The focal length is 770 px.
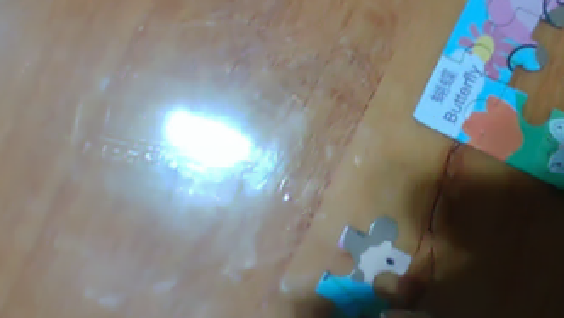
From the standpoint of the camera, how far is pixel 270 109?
1.071 ft

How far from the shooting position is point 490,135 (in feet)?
1.055

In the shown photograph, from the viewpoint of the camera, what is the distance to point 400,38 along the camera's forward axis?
1.068 ft

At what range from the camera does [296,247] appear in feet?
1.066

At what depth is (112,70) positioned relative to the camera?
328 mm

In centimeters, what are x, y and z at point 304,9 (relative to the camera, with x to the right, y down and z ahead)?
(1.0, -6.4, 32.7)

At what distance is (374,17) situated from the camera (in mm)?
326

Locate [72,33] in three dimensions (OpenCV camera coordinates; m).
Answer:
(-0.090, -0.054, 0.329)

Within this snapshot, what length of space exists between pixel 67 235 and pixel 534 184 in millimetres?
198

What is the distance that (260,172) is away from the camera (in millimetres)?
326

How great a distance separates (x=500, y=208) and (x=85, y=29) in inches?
7.53

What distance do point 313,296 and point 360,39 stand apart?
11.0 cm

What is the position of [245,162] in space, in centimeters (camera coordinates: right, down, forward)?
(-1.6, 0.1, 32.6)

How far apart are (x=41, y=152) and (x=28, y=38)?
0.049 metres

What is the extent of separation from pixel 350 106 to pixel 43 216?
0.139m

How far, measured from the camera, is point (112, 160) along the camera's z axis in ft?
1.075

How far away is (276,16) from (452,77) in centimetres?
7.9

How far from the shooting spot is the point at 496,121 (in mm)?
321
